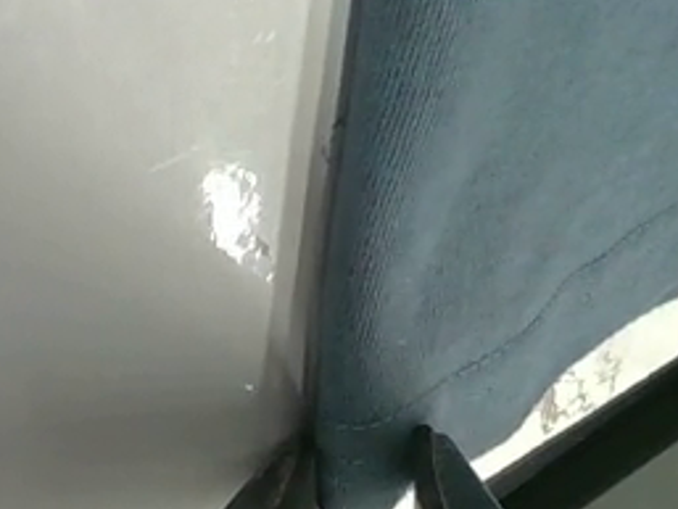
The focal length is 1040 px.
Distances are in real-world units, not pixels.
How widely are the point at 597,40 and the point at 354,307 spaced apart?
4.6 centimetres

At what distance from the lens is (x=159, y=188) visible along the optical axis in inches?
4.13

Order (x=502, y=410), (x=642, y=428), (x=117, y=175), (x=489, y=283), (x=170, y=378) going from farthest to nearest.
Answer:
1. (x=642, y=428)
2. (x=502, y=410)
3. (x=489, y=283)
4. (x=170, y=378)
5. (x=117, y=175)

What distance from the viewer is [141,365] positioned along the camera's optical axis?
117 millimetres

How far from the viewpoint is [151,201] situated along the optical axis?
0.105 meters

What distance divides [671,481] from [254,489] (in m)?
0.194

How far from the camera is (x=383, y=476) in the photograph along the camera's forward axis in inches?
5.85

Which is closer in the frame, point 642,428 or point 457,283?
point 457,283

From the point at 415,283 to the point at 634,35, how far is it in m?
0.044

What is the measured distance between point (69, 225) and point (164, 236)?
1.2 cm

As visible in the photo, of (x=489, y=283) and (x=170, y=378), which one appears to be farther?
(x=489, y=283)

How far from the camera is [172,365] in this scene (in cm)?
12.0

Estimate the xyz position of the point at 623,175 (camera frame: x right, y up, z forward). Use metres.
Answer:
(0.043, 0.012, 0.154)

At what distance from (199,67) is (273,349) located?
0.144ft

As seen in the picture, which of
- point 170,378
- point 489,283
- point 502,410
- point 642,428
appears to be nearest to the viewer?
point 170,378

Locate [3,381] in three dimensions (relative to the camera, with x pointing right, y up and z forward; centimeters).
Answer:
(-3.4, -1.3, 10.4)

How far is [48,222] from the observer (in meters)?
0.098

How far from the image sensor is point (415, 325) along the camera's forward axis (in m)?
0.135

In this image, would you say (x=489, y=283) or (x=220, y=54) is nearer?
(x=220, y=54)

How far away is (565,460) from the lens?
9.49 inches

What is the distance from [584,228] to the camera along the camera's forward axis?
15.4 centimetres

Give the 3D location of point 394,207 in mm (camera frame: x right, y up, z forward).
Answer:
(6, 5, 120)
